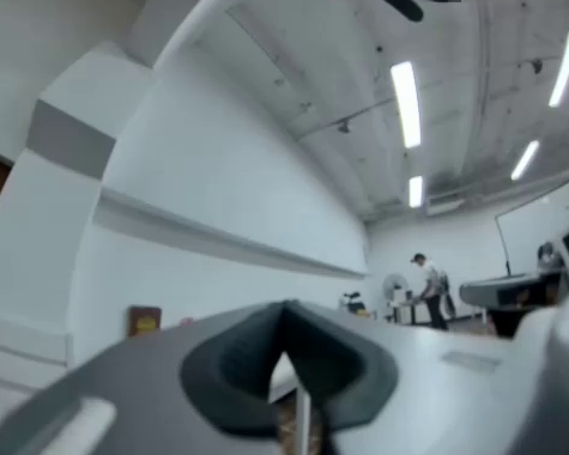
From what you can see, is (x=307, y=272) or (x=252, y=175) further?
(x=307, y=272)

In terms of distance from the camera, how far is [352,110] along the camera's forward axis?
201.5 cm

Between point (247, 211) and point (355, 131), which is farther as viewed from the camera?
point (355, 131)

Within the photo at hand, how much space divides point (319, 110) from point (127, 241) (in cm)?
224.8

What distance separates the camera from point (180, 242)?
98.9cm

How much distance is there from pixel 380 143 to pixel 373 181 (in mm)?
1066

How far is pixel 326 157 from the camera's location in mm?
2647

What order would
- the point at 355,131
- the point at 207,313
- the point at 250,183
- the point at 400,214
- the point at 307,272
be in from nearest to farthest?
the point at 207,313 < the point at 250,183 < the point at 307,272 < the point at 355,131 < the point at 400,214

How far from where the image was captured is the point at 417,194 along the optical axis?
3113 millimetres

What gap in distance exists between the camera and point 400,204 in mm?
4154

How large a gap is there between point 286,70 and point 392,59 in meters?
1.16

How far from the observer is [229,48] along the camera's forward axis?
3.858 feet

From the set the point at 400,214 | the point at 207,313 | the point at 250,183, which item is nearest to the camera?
the point at 207,313

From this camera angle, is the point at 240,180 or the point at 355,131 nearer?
the point at 240,180

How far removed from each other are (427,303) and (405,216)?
281.3 centimetres

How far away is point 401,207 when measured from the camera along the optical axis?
4307 mm

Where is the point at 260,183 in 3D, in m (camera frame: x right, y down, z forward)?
(-0.203, -0.370, 1.487)

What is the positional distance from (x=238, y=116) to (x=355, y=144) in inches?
78.00

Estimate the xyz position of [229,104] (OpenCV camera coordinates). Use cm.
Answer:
(-48.2, -107.1, 133.2)

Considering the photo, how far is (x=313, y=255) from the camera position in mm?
1996

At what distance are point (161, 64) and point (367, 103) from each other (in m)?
2.26

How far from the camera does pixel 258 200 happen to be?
1420 mm

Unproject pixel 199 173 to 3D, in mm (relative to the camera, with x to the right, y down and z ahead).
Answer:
(-521, -330, 1008)
